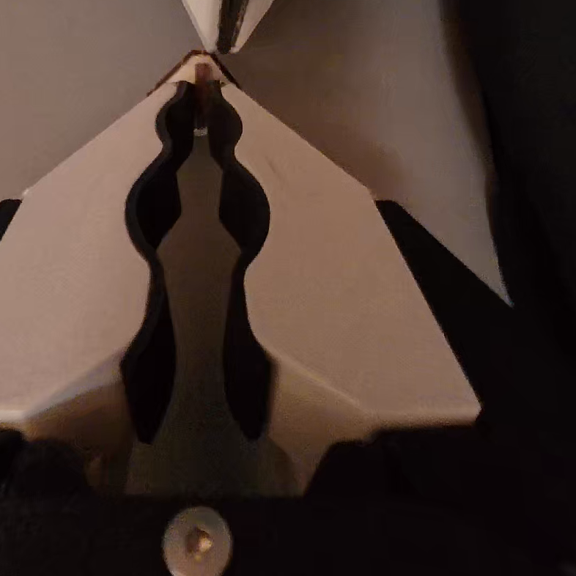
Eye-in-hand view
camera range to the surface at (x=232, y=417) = 16.5 cm.
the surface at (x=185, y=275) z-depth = 16.9 cm.
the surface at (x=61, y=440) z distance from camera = 6.7 cm.
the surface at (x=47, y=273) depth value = 7.9 cm.
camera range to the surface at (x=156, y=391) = 7.6 cm.
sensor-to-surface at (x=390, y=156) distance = 20.1 cm.
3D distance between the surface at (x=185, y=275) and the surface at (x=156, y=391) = 9.6 cm.
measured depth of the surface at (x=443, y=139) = 21.1 cm.
